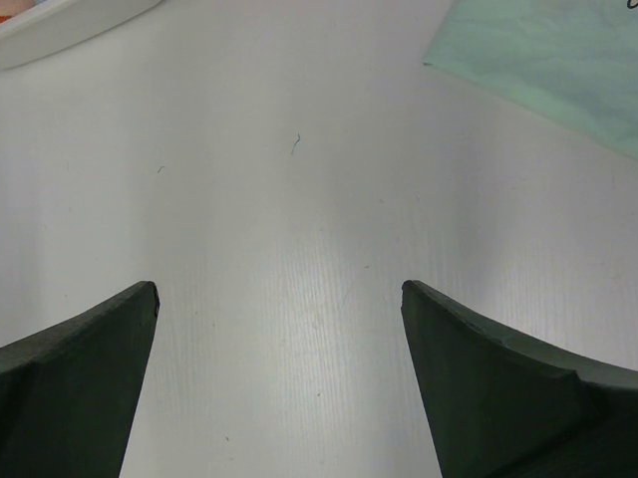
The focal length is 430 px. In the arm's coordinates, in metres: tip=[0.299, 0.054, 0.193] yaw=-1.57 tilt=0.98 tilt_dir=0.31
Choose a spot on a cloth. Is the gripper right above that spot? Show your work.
Cloth: at (593, 60)
Spot straight below the gripper: (381, 268)
Error right in the picture ≈ 0.131 m
Error up in the picture ≈ 0.130 m
Picture right, in the arm's axes = (cos(yaw), sin(yaw)) = (cos(-1.57), sin(-1.57)) = (0.001, -1.000)
Picture up, in the arm's axes = (-sin(yaw), cos(yaw)) = (1.000, 0.001)
Move = error right * picture right + error up * picture up = 0.131 * (0.001, -1.000) + 0.130 * (1.000, 0.001) = (0.130, -0.131) m
New position = tip + move = (0.299, 0.054) + (0.130, -0.131) = (0.429, -0.077) m
Distance to move = sqrt(0.130^2 + (-0.131)^2) = 0.185 m
Lined up (within 0.02 m)? 0.185 >= 0.02, so no
